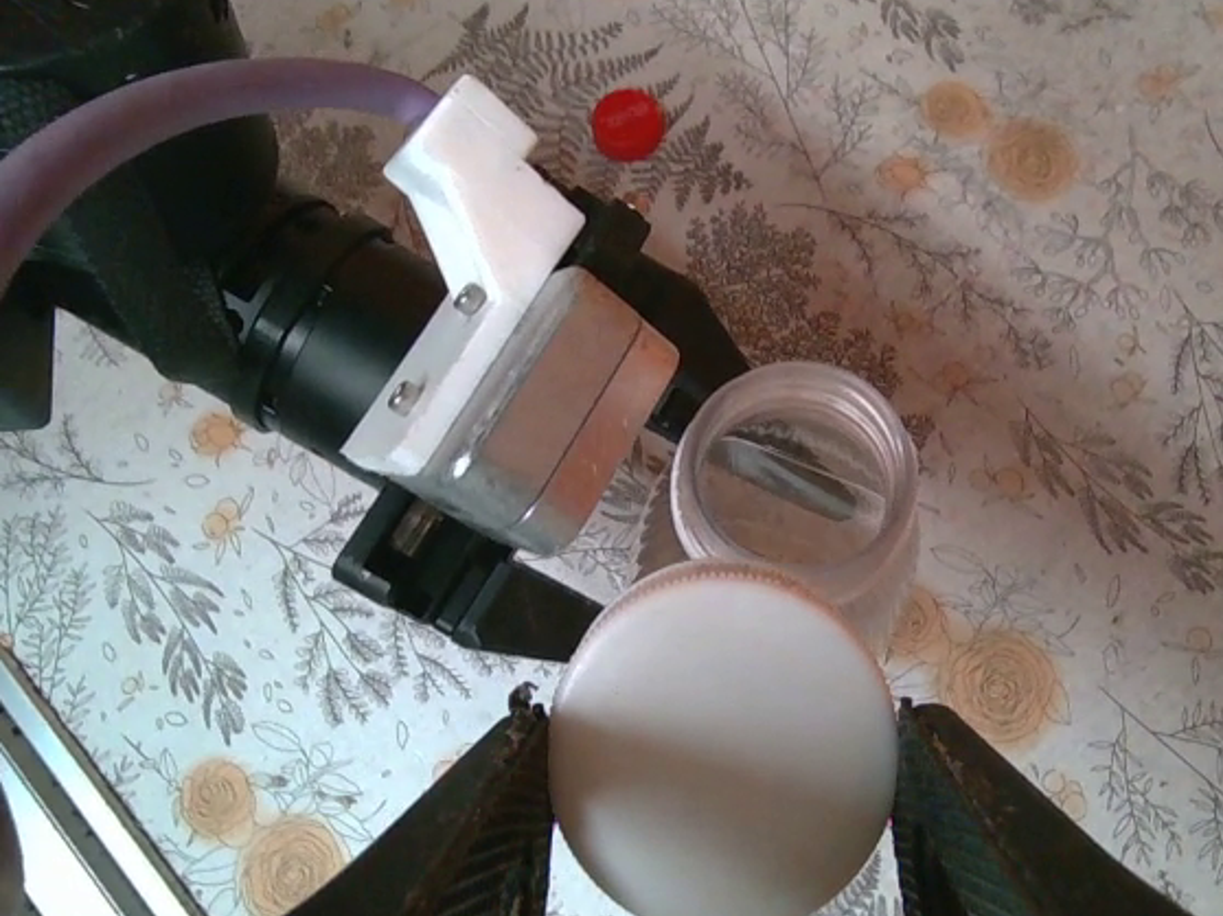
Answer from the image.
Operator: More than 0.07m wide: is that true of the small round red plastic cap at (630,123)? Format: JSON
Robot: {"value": false}
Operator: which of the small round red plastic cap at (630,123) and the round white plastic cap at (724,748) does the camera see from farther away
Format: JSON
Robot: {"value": "small round red plastic cap"}
